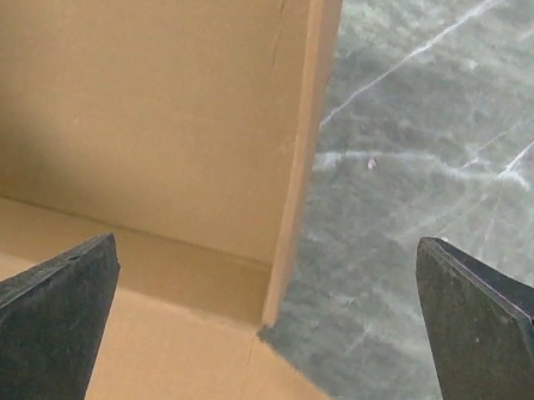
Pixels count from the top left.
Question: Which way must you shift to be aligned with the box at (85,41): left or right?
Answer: left

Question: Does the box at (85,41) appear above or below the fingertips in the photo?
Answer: above

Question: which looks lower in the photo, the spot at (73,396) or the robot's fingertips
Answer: the spot at (73,396)

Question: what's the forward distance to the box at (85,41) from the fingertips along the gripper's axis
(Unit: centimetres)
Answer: about 17.5 centimetres

